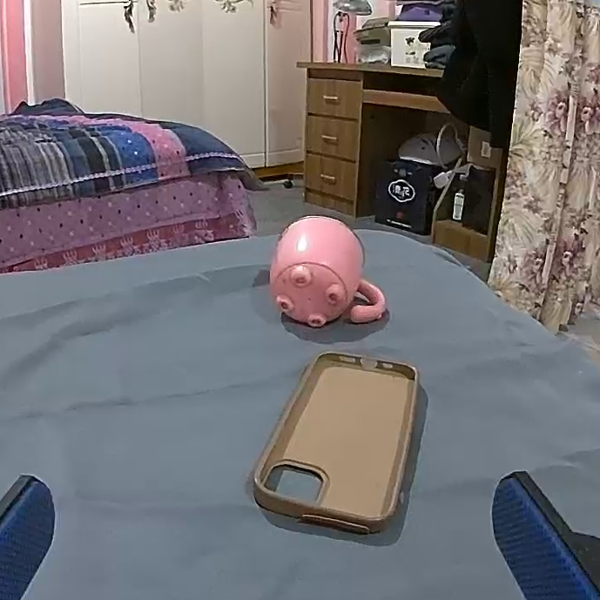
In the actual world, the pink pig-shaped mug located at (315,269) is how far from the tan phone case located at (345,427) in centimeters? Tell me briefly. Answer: roughly 14.4 centimeters
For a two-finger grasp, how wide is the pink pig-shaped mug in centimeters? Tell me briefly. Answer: The pink pig-shaped mug: about 8.3 centimeters.
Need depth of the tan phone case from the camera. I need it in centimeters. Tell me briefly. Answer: Roughly 32.4 centimeters.
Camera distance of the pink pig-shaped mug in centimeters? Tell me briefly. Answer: 42.0 centimeters.
